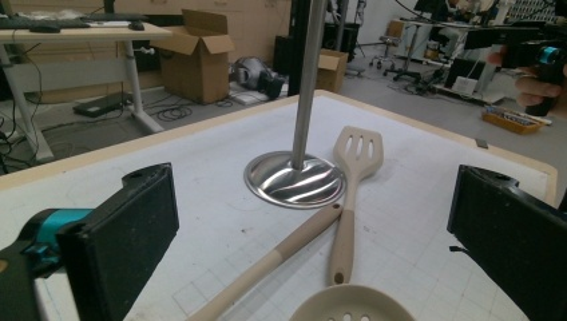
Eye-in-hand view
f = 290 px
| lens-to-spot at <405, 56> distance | 412 centimetres |
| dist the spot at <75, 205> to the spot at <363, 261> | 34 centimetres |
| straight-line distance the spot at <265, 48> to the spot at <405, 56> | 218 centimetres |
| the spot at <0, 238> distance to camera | 29 centimetres |
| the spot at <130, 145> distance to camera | 48 centimetres |
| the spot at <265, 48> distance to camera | 315 centimetres |
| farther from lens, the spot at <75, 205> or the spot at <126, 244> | The spot at <75, 205> |
